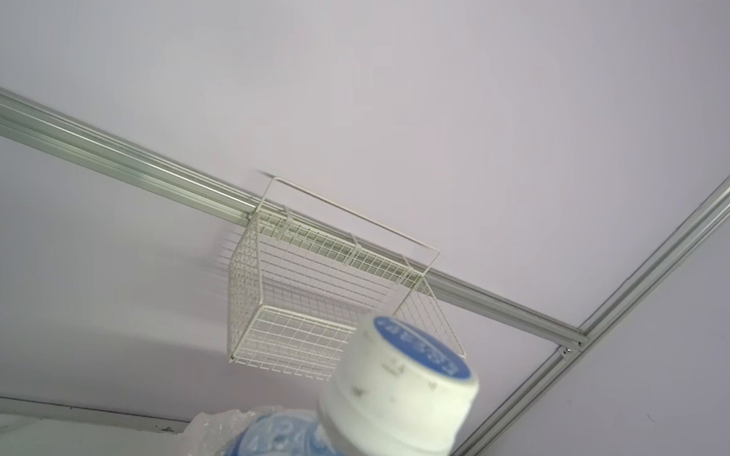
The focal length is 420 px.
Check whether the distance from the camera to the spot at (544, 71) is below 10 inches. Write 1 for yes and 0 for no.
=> 0
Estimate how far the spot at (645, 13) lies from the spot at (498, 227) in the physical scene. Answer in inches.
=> 11.4
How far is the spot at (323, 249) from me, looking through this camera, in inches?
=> 21.5
